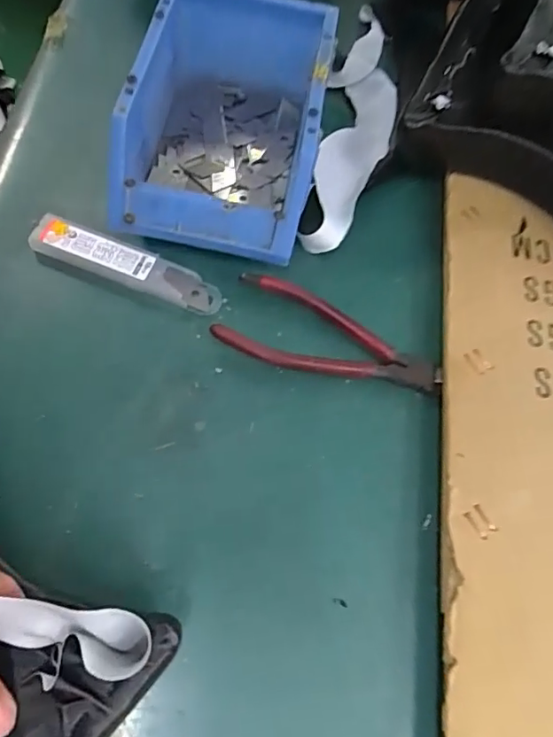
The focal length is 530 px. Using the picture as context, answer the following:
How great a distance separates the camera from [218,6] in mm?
358

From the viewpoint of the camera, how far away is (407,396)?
0.33 m

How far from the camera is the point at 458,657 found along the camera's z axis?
26.7 cm

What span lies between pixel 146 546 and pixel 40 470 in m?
0.07

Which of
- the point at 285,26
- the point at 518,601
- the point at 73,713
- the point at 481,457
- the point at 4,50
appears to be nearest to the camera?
the point at 73,713

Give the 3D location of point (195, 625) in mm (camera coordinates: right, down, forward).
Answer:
(-42, 131, 274)

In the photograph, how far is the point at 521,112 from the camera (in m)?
0.34

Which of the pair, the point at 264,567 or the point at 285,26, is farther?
the point at 285,26

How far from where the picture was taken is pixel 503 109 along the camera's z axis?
34.0cm

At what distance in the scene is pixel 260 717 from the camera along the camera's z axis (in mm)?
264

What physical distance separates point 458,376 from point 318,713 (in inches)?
7.86

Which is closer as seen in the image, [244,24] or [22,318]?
[22,318]

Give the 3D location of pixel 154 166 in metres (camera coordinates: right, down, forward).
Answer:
(-0.087, -0.145, 0.368)

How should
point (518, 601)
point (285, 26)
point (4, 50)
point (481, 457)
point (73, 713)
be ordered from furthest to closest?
point (4, 50) → point (285, 26) → point (481, 457) → point (518, 601) → point (73, 713)

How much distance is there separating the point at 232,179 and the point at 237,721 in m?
0.33

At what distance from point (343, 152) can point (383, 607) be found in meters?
0.31

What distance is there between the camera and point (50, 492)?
285mm

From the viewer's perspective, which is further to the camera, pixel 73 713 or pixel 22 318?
pixel 22 318

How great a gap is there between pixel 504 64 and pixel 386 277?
5.65 inches

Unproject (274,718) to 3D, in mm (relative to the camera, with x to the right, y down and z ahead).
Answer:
(-2, 170, 264)

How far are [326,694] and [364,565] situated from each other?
2.50 inches

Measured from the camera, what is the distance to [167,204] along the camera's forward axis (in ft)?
1.04

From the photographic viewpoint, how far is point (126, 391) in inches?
12.40
